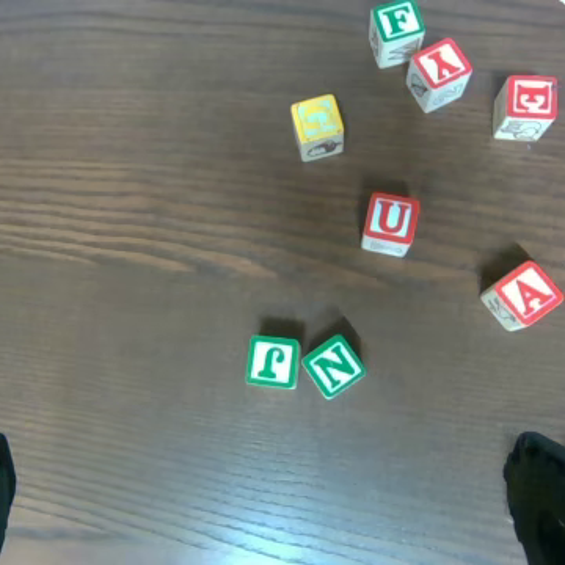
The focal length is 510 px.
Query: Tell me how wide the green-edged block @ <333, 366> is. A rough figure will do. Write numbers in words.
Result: three centimetres
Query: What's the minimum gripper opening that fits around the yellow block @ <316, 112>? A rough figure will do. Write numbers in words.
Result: three centimetres
